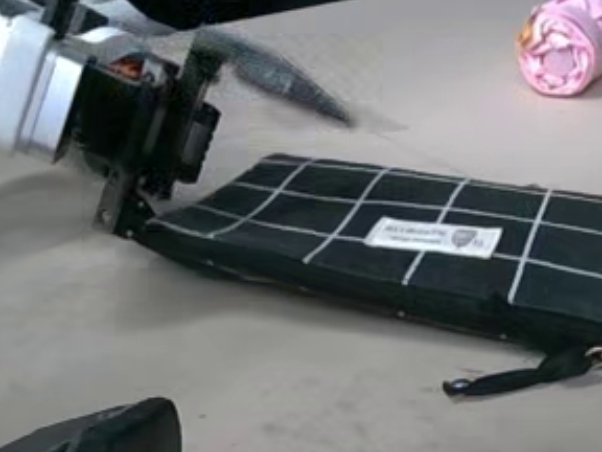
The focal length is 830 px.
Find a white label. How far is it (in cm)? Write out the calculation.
Pixel: (404, 235)
Endpoints: (371, 232), (498, 244)
Span in pixels = √((498 - 371)² + (244 - 232)²) = 128 px
Physical span ≈ 5.5 cm
Distance = focal length · physical span / span in pixels = 830 · 5.5 / 128 = 35.7 cm
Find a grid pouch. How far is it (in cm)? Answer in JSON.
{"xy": [588, 281], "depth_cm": 31.9}
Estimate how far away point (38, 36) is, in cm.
30.0
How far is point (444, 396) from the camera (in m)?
0.285
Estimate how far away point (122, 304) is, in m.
0.351
